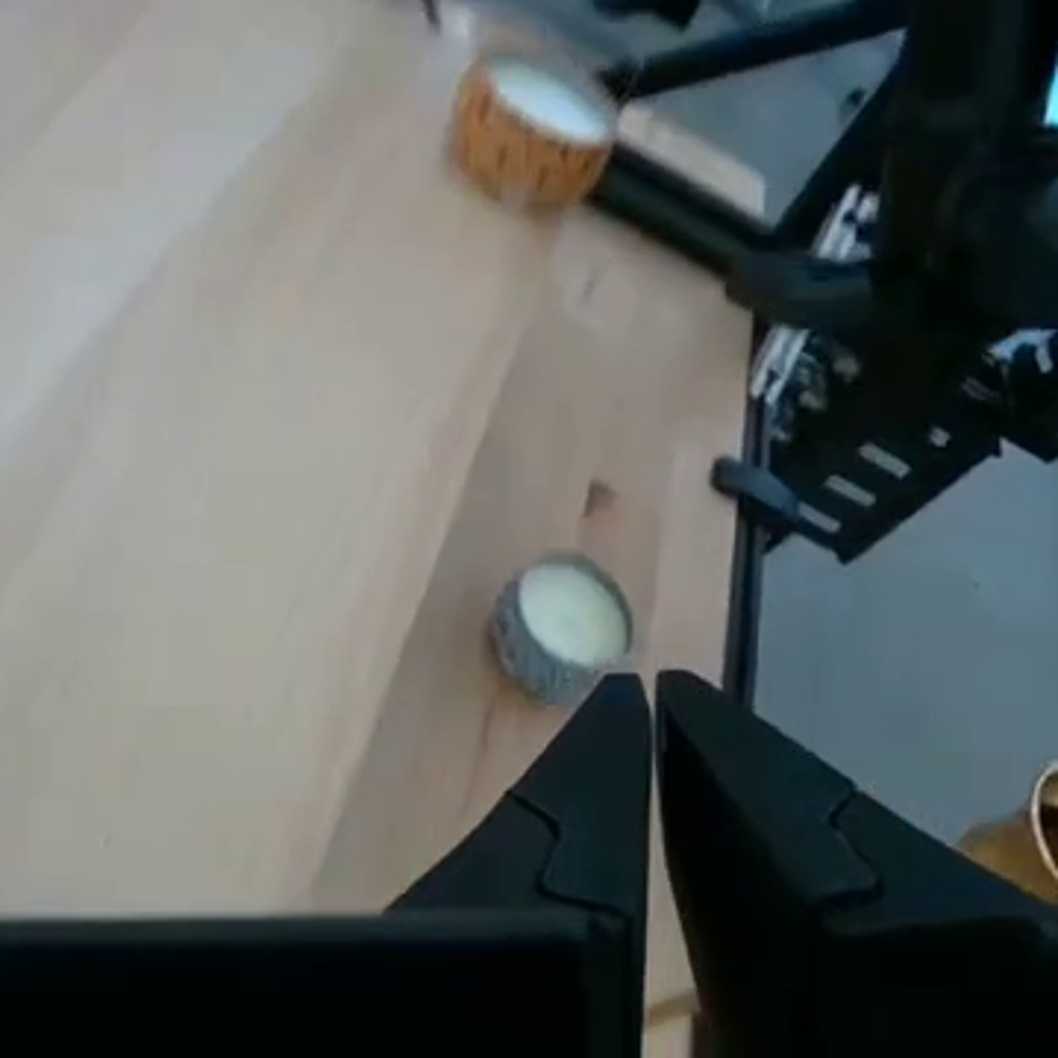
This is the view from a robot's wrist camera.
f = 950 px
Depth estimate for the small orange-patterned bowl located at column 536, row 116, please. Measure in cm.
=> Roughly 34.9 cm.
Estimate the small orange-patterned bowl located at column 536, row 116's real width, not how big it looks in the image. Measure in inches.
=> Approximately 2.3 in.
